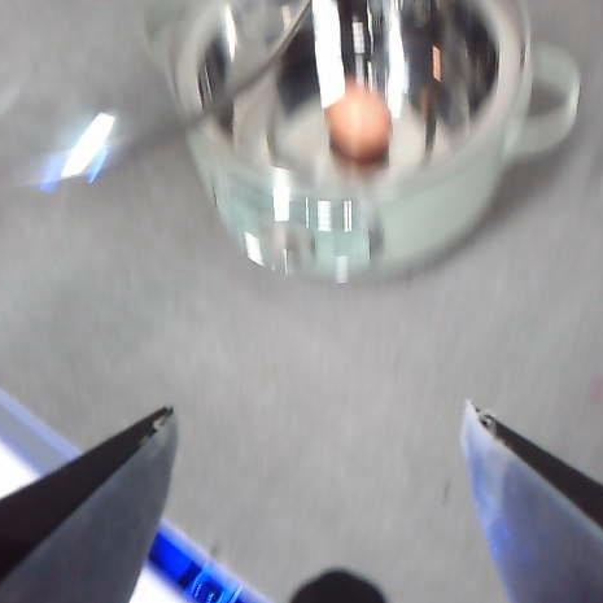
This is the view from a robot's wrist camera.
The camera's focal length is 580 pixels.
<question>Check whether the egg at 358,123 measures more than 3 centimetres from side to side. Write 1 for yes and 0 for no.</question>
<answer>1</answer>
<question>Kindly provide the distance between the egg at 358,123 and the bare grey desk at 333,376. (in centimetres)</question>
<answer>20.2</answer>
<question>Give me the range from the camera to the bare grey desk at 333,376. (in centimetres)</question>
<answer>43.7</answer>
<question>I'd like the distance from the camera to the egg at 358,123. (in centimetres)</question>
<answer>46.7</answer>
